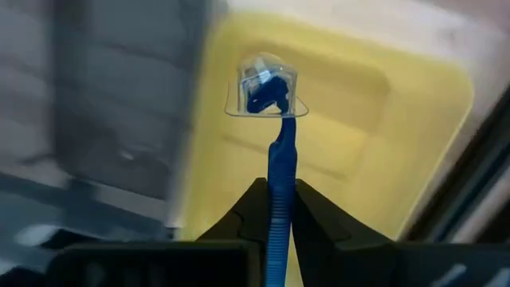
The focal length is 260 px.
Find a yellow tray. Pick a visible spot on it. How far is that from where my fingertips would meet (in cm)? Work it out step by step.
Where the fingertips would meet: at (280, 188), depth: about 10.9 cm
Yellow tray: at (386, 96), depth: about 18.6 cm
Forward = object depth - fingertip depth = 18.6 - 10.9 = 7.7 cm
Right of the fingertips: about 8.4 cm
Down from the fingertips: about -5.3 cm
Distance = sqrt(forward^2 + right^2 + down^2) = sqrt(7.7^2 + 8.4^2 + (-5.3)^2) = 12.6 cm
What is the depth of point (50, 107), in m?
0.21
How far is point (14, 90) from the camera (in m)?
0.20
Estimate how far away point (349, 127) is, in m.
0.20
